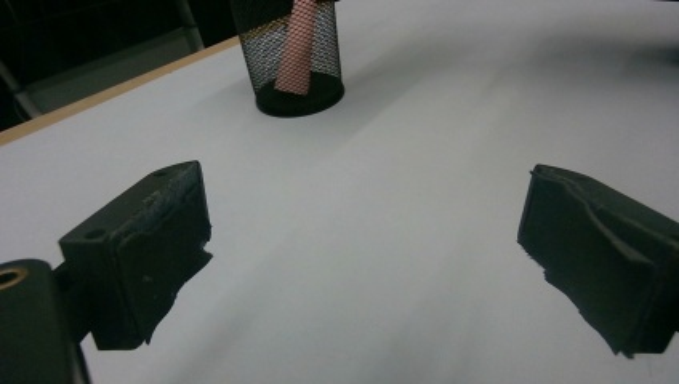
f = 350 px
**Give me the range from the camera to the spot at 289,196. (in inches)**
Depth: 9 inches.

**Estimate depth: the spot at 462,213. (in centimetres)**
The spot at 462,213 sits about 19 centimetres away.

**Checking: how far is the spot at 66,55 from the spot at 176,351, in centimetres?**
171 centimetres or so.

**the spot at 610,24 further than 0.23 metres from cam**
yes

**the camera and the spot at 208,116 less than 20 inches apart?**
yes

